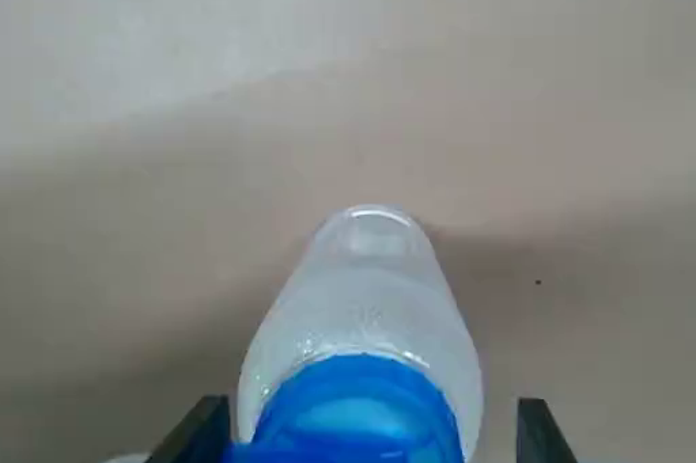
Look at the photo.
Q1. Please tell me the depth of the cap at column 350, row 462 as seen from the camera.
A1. Around 5.0 inches.

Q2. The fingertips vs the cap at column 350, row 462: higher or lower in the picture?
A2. Higher.

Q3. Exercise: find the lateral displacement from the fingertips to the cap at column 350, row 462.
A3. Left: 0.2 inches.

